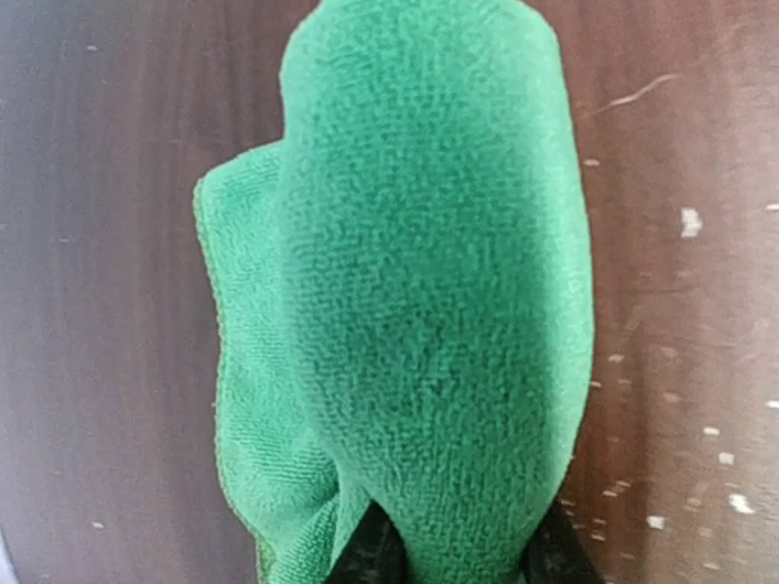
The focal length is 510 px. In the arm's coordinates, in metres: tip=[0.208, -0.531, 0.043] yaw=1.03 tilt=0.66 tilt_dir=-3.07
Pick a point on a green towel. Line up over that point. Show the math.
Green towel: pixel (396, 250)
Going straight down, the gripper lands at: (511, 461)
Gap right in the image ≈ 0.003 m
Gap up in the image ≈ 0.049 m
Image right, in the arm's axes = (cos(yaw), sin(yaw)) = (cos(1.03), sin(1.03)) = (0.515, 0.857)
Image up, in the arm's axes = (-sin(yaw), cos(yaw)) = (-0.857, 0.515)
Move = gap right × image right + gap up × image up = 0.003 × (0.515, 0.857) + 0.049 × (-0.857, 0.515) = (-0.040, 0.028) m
Goal = tip + move = (0.208, -0.531) + (-0.040, 0.028) = (0.168, -0.503) m
Length of the move = √((-0.040)² + 0.028²) = 0.049 m
Lined up to begin with (within 0.02 m)? 0.049 ≥ 0.02, so no
